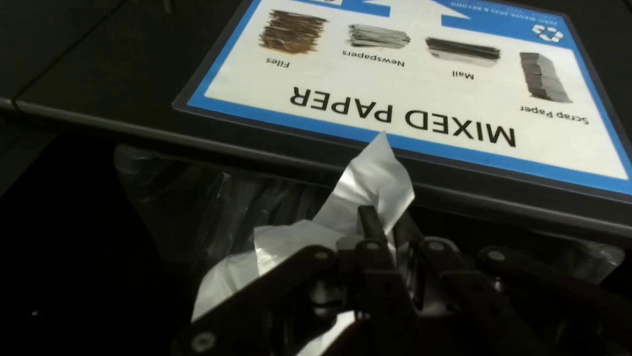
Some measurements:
- Say how far the upside-down MIXED PAPER sign @ column 402, row 116 is from the spot at column 617, row 165. I need it in cm. Just the number.
= 13.7
- What distance separates the upside-down MIXED PAPER sign @ column 402, row 116 from the camera? I need it in cm. Just the number.
= 23.5
- Checking: how far is the spot at column 83, row 25 from my camera right now? I need it in cm. Just the number.
= 26.3
- In this picture, how far from the camera is the spot at column 600, row 87? I need it in cm. Just the number.
= 27.7
- The spot at column 617, row 165 is how far from the camera? I need it in cm. Just the number.
= 22.7
- How far is the spot at column 167, row 106 located from the spot at column 384, row 69? I need it in cm. Just the number.
= 15.1
